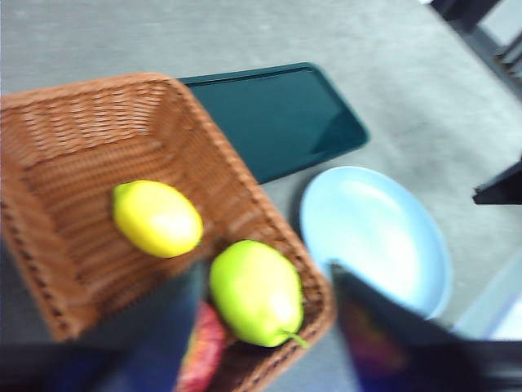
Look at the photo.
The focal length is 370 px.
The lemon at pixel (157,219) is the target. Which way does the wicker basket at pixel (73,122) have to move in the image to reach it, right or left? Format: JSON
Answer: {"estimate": "right"}
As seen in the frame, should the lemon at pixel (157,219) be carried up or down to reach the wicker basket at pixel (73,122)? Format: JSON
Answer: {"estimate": "up"}
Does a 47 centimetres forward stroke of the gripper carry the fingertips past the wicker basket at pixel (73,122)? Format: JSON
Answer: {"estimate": true}
